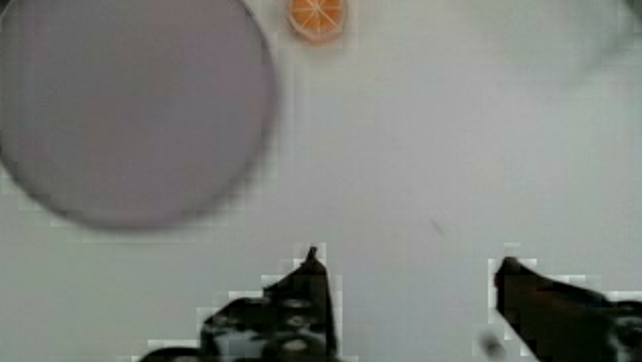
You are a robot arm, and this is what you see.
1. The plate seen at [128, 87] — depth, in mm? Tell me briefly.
Along the camera's viewing axis, the plate seen at [128, 87] is 517 mm out.
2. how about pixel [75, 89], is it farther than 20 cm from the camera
Yes
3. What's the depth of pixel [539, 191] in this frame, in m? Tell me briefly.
Pixel [539, 191] has a depth from the camera of 0.559 m.
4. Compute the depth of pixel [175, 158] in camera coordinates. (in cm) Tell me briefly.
Looking through the camera, pixel [175, 158] is about 52.8 cm away.
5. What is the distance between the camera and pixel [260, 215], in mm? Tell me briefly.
Along the camera's viewing axis, pixel [260, 215] is 539 mm out.
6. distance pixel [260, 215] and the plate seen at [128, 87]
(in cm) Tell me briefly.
The vector from pixel [260, 215] to the plate seen at [128, 87] has a length of 15.5 cm.
